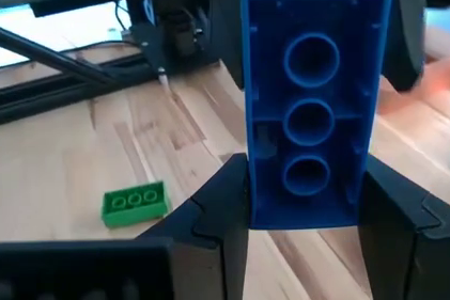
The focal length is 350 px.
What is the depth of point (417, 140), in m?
0.46
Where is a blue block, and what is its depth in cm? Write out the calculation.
Position in the image: (314, 34)
Edge pixels: (246, 106), (374, 106)
Size in the image = 374 - 246 = 128 px
Real size ≈ 3.1 cm
Distance = focal length × real size / size in the image = 350 × 3.1 / 128 = 8.5 cm
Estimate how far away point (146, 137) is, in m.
0.47
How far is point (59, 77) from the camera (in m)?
0.56
